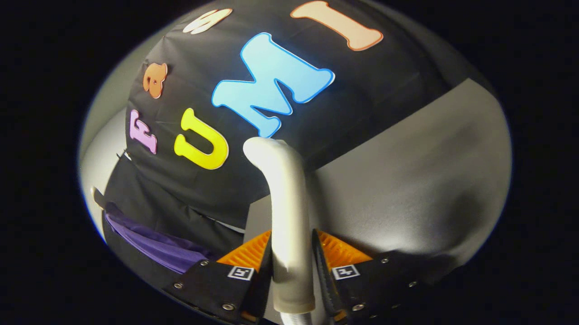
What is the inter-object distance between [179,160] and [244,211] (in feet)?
1.827

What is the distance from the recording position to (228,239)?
93.5 cm

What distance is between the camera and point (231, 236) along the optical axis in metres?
0.943

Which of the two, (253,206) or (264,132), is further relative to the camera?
(264,132)

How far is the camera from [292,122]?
1.601ft

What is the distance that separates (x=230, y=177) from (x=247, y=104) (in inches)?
17.62

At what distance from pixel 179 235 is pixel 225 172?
751 mm

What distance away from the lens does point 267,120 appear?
0.495 m

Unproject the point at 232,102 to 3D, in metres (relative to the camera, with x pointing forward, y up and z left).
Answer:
(0.445, 0.269, 0.221)

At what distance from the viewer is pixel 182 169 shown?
70.8 cm

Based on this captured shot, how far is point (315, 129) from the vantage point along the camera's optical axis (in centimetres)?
49.9

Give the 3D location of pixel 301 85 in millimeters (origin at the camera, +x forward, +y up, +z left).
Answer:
(386, 288, -23)

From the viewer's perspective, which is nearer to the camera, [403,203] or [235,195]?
[403,203]

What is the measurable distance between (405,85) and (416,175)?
0.445 m

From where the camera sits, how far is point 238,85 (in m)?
0.396

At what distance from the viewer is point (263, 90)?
407 millimetres

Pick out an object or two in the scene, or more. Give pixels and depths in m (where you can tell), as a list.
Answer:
- grey table (407, 189): 0.119 m
- garment steamer (287, 216)
- purple garment (158, 246)
